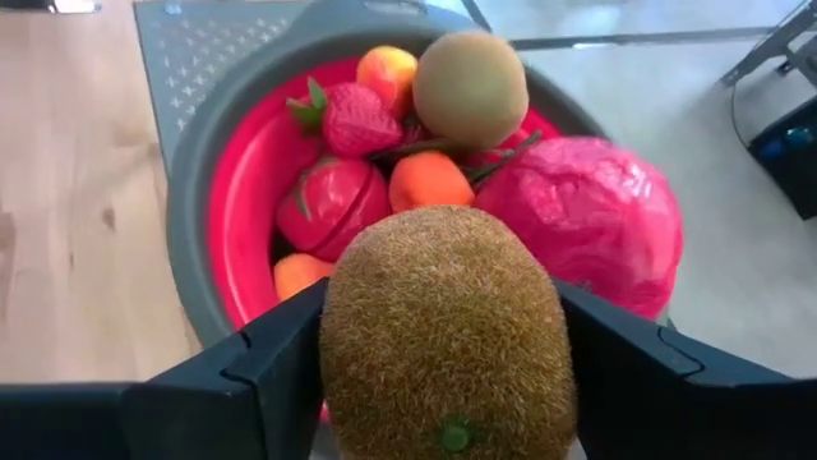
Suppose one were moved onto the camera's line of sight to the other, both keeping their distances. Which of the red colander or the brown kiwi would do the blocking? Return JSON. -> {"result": "the brown kiwi"}
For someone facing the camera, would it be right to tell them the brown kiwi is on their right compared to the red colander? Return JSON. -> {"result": "no"}
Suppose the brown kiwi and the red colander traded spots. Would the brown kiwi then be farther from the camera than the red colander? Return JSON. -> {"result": "yes"}
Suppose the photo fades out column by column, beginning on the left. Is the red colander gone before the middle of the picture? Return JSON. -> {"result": "yes"}
